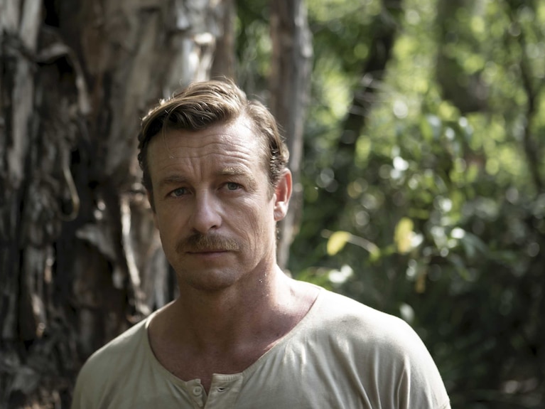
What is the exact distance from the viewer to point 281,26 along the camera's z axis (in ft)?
10.8

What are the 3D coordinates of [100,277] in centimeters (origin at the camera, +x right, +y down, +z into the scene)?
(-66, 28, 272)

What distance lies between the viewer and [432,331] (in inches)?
171

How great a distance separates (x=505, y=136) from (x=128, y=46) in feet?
20.1

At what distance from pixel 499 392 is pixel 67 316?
3.14 meters

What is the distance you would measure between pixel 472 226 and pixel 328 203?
3.77 ft

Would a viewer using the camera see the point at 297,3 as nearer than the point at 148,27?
No

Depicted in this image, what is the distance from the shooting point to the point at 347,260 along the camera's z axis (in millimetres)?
4501

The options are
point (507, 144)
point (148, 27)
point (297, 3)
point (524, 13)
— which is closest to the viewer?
point (148, 27)

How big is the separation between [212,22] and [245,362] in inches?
60.2

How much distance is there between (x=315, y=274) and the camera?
11.6 feet

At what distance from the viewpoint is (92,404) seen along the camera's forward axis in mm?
2094

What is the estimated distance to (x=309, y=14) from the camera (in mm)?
5758

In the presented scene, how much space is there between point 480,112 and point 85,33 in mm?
5882

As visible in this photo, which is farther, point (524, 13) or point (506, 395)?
point (524, 13)

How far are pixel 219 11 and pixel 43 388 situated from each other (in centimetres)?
164

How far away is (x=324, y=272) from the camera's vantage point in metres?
3.56

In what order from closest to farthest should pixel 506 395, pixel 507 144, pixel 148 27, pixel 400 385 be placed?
1. pixel 400 385
2. pixel 148 27
3. pixel 506 395
4. pixel 507 144

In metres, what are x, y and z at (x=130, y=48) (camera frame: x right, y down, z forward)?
(-0.55, -0.60, 2.74)

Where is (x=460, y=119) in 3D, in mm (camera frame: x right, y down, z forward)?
(917, -417, 3449)

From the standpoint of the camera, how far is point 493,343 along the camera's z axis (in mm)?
4199

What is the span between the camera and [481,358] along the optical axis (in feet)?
15.9
